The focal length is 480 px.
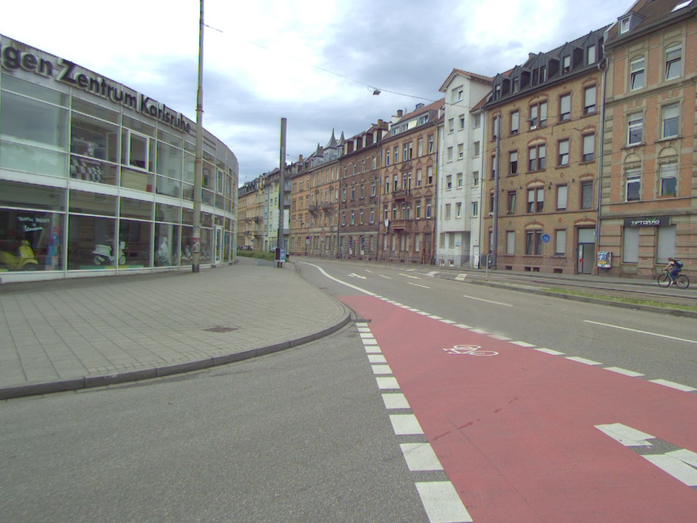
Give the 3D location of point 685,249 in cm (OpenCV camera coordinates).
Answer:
(1982, -70, 2736)

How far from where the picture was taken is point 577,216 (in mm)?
34297

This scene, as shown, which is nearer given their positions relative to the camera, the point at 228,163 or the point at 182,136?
the point at 182,136

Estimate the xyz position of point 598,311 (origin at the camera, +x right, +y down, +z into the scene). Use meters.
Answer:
(6.29, 1.21, 11.79)

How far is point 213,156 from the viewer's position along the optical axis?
90.6ft

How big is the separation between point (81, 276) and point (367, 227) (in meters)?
49.5

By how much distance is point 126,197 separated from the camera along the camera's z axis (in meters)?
20.8

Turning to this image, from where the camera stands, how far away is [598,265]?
3278 cm

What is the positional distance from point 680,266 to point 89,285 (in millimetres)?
26356

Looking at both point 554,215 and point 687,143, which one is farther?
point 554,215

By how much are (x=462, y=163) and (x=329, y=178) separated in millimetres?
34619

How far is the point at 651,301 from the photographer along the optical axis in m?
13.1

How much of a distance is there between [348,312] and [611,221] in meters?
27.2

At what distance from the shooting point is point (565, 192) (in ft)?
116

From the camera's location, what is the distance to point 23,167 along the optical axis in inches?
624

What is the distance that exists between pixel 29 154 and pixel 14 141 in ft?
1.75

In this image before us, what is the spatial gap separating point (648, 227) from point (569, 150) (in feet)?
27.6

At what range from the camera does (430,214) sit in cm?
5127

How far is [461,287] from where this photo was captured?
18031 mm

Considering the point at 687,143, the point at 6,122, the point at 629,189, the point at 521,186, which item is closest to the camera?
the point at 6,122

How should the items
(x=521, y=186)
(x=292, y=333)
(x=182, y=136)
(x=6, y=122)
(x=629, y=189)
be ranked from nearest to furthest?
(x=292, y=333), (x=6, y=122), (x=182, y=136), (x=629, y=189), (x=521, y=186)

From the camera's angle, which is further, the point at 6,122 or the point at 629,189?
the point at 629,189

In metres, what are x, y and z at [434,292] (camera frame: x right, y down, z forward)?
(2.97, 1.02, 16.46)
